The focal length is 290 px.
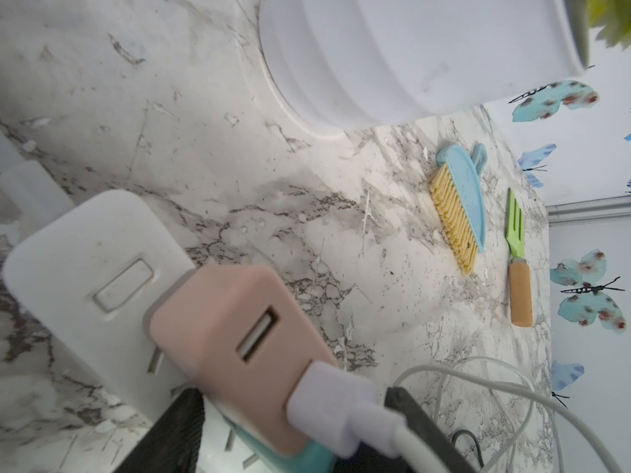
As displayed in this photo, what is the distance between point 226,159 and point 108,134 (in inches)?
1.98

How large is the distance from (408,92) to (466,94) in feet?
0.07

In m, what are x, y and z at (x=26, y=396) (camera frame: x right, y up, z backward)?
(-0.093, -0.048, -0.084)

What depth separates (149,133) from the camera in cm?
11.5

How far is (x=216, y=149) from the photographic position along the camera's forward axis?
0.14 metres

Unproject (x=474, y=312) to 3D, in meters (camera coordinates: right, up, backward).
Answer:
(0.173, -0.079, -0.340)

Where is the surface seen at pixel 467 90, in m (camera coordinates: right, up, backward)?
(0.058, 0.054, -0.119)

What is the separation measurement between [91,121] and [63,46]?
0.03 meters

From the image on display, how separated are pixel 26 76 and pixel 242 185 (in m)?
0.09

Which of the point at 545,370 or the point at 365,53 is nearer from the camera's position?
the point at 365,53

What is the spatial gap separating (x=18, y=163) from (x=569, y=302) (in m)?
0.85

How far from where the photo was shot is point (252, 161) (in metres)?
0.15

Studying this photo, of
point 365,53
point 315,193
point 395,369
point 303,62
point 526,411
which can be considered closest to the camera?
point 365,53

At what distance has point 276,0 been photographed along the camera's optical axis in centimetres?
13.7

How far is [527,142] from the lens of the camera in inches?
20.39

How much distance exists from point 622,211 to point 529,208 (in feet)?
0.77

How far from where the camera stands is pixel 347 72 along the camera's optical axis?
4.87 inches

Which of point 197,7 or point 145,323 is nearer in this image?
point 145,323

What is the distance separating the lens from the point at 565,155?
0.53 meters

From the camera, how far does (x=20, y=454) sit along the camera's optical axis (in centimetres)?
8.3

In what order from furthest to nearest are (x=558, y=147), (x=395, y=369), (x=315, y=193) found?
(x=558, y=147), (x=395, y=369), (x=315, y=193)

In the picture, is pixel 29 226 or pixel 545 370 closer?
pixel 29 226

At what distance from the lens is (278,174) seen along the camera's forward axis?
16.2cm
